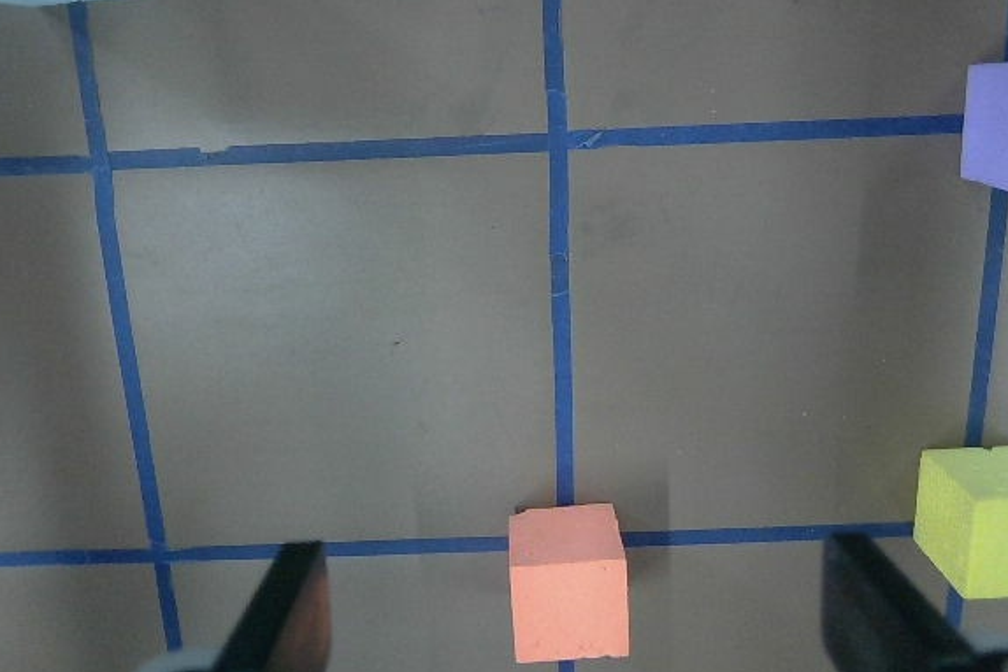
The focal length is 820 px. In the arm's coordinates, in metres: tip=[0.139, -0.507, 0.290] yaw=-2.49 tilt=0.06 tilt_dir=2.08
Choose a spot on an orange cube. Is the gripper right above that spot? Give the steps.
Orange cube: pixel (566, 550)
Where the gripper would land: (536, 273)
Error right in the picture ~ 0.012 m
Error up in the picture ~ -0.145 m
Picture right, in the arm's axes = (cos(yaw), sin(yaw)) = (cos(-2.49), sin(-2.49)) = (-0.795, -0.606)
Picture up, in the arm's axes = (-sin(yaw), cos(yaw)) = (0.606, -0.795)
Move = error right * picture right + error up * picture up = 0.012 * (-0.795, -0.606) + (-0.145) * (0.606, -0.795) = (-0.097, 0.108) m
Goal = tip + move = (0.139, -0.507) + (-0.097, 0.108) = (0.042, -0.399) m
Length of the move = sqrt((-0.097)**2 + 0.108**2) = 0.145 m
Lined up (within 0.02 m)? 0.145 >= 0.02, so no
